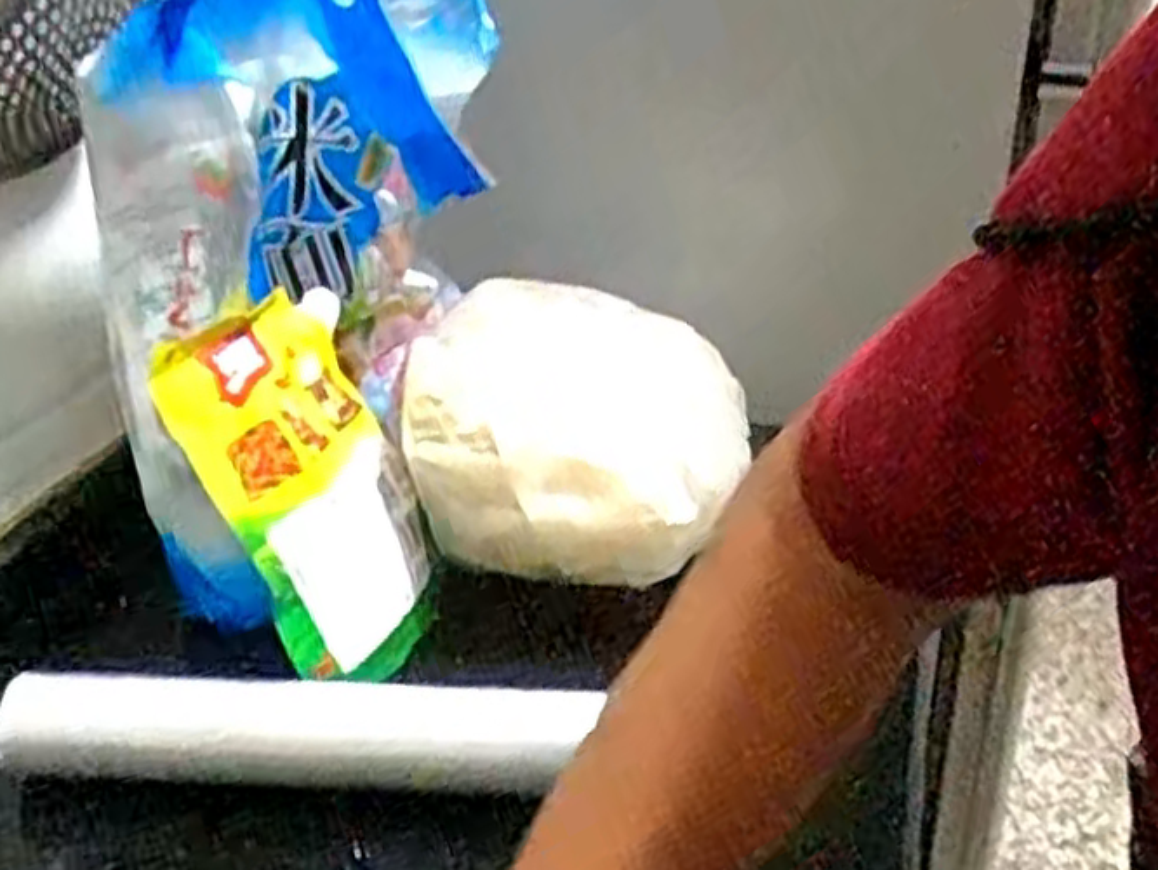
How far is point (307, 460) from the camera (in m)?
0.596
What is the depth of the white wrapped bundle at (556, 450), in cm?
69.8
